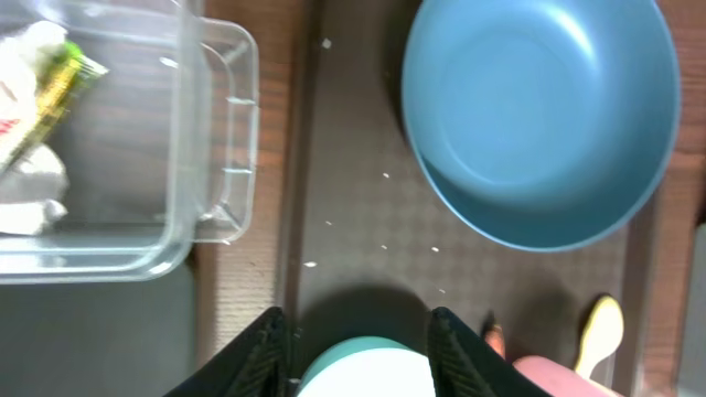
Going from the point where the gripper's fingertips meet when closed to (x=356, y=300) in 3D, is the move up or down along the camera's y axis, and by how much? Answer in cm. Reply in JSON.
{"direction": "down", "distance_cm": 3.9}

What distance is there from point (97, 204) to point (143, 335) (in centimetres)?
9.0

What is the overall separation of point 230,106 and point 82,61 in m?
0.082

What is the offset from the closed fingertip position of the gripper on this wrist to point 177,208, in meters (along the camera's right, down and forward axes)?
(-0.069, -0.030, 0.044)

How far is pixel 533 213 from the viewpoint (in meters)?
0.271

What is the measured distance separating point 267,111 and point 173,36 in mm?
74

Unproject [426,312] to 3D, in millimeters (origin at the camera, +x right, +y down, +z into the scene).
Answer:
(53, 86, 270)

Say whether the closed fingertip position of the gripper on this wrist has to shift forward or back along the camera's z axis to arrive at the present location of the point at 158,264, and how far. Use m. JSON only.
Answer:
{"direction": "forward", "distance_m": 0.043}

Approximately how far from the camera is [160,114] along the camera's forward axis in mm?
229

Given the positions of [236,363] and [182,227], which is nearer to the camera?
[236,363]

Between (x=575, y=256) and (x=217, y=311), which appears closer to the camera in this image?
(x=217, y=311)

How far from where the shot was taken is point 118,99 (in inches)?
8.79

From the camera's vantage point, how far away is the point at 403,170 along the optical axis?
262 millimetres

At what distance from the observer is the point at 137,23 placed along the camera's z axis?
0.220 m

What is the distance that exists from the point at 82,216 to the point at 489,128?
28.5cm

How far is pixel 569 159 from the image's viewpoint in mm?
283

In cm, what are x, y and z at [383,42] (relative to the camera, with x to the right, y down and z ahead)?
(2.0, -11.2, 25.5)

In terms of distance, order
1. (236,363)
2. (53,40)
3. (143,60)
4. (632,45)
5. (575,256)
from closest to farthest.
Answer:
1. (236,363)
2. (53,40)
3. (143,60)
4. (632,45)
5. (575,256)

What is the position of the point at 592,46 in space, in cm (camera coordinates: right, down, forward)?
(17.9, -11.5, 26.8)

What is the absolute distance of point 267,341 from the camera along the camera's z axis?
0.076m

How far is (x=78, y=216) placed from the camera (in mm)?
222

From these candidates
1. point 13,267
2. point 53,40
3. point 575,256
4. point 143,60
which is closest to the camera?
point 13,267

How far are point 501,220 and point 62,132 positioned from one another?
0.295m

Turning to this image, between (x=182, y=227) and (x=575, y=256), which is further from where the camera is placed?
(x=575, y=256)

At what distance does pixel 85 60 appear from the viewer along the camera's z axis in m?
0.205

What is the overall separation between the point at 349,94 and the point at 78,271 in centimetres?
18.5

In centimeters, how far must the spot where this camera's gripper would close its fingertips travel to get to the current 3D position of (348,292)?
16.6
